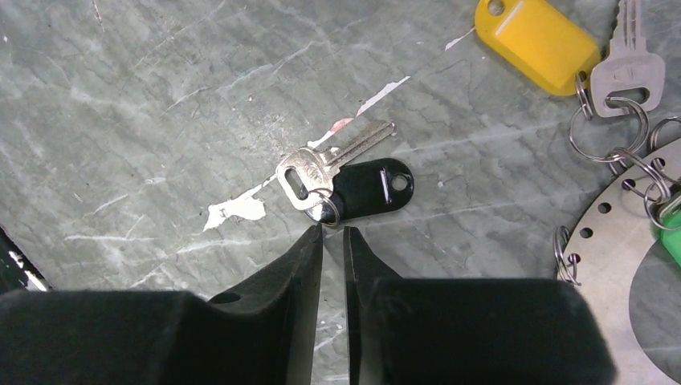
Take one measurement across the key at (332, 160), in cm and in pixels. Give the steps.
Real size ~ 5.5 cm
Endpoints: (285, 192), (391, 121)
Size in pixels = sqrt((391 - 285)**2 + (192 - 121)**2) = 128 px
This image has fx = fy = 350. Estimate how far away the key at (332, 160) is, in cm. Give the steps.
Distance from the camera = focal length * real size / size in pixels = 350 * 5.5 / 128 = 15.0 cm
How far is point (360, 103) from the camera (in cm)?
13.9
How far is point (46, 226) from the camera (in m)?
0.18
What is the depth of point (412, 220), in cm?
14.8
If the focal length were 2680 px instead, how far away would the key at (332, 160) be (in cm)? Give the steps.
Distance from the camera = focal length * real size / size in pixels = 2680 * 5.5 / 128 = 115.2 cm
